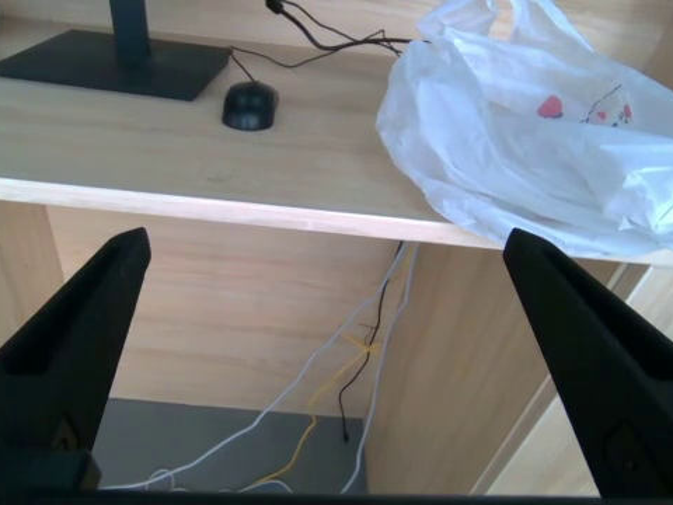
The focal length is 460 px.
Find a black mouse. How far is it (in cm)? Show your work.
Position in the image: (251, 97)
Edges: (224, 102), (275, 109)
Apparent span = √((275 − 224)² + (109 − 102)²) = 51 px
True span ≈ 4.7 cm
Depth = focal length × true span ÷ apparent span = 460 × 4.7 ÷ 51 = 42.4 cm
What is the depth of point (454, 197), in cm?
29.0
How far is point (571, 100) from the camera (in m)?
0.440
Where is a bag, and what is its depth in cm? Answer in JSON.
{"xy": [544, 142], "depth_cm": 24.6}
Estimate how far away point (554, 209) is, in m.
0.260
